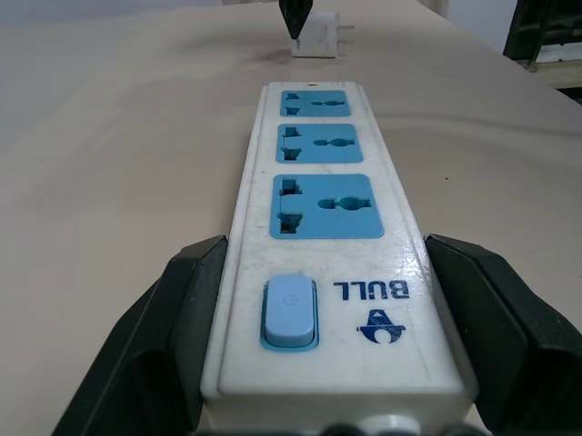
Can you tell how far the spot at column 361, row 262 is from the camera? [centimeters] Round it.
Approximately 9 cm.
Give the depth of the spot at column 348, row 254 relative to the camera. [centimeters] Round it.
Approximately 10 cm.
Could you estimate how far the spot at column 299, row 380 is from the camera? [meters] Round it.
Approximately 0.07 m.
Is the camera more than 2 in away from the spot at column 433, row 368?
Yep.
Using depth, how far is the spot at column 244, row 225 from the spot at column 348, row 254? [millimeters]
Approximately 33 mm.
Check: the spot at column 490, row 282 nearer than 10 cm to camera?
Yep.
